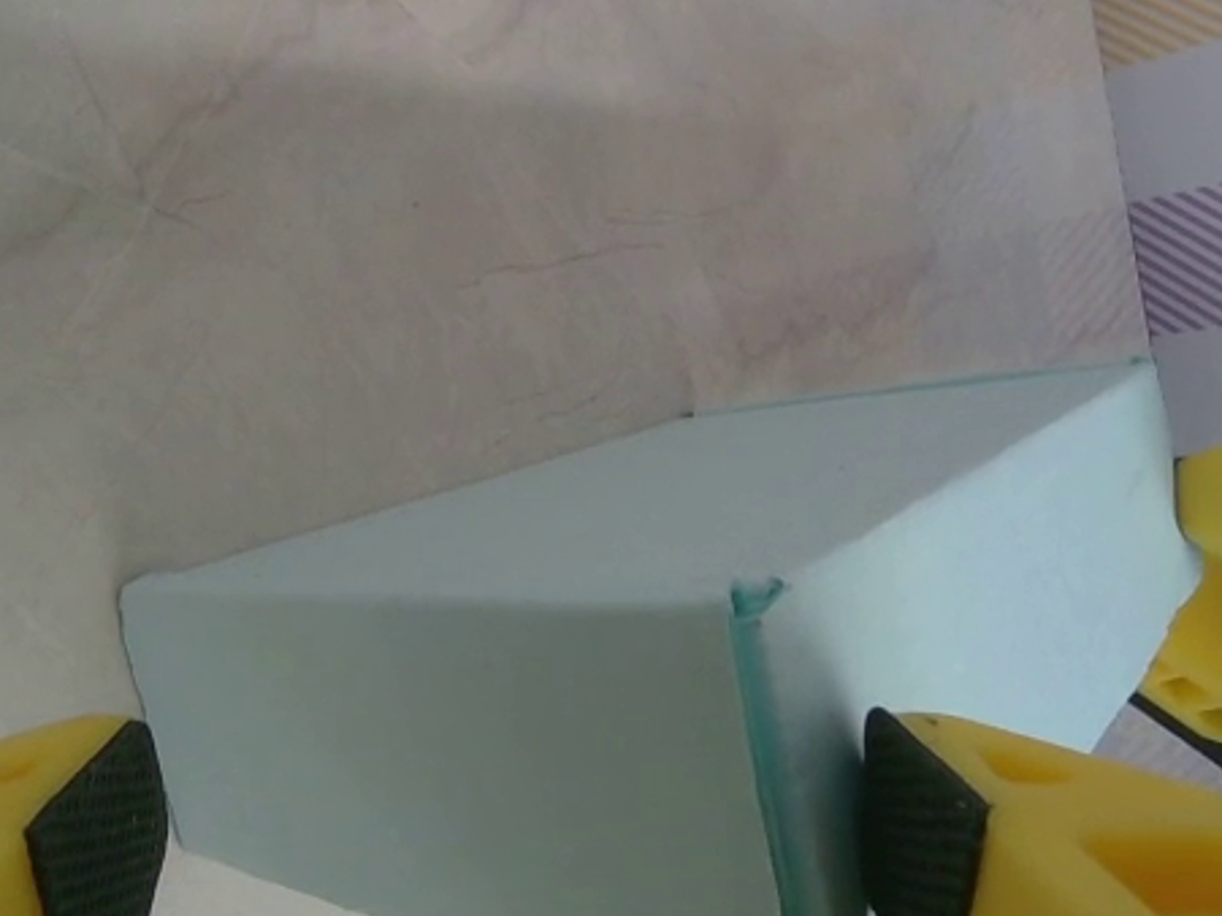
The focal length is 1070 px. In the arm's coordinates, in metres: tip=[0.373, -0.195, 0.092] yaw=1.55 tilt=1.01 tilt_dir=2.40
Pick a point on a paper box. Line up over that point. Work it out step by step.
Paper box: pixel (456, 613)
Going straight down, the gripper lands at: (84, 721)
Offset right in the image ≈ 0.004 m
Offset up in the image ≈ 0.014 m
Image right, in the arm's axes = (cos(yaw), sin(yaw)) = (cos(1.55), sin(1.55)) = (0.021, 1.000)
Image up, in the arm's axes = (-sin(yaw), cos(yaw)) = (-1.000, 0.021)
Move = offset right × image right + offset up × image up = 0.004 × (0.021, 1.000) + 0.014 × (-1.000, 0.021) = (-0.014, 0.004) m
Goal = tip + move = (0.373, -0.195) + (-0.014, 0.004) = (0.359, -0.191) m
Length of the move = √((-0.014)² + 0.004²) = 0.015 m
Lined up to begin with (within 0.02 m)? 0.015 < 0.02, so yes
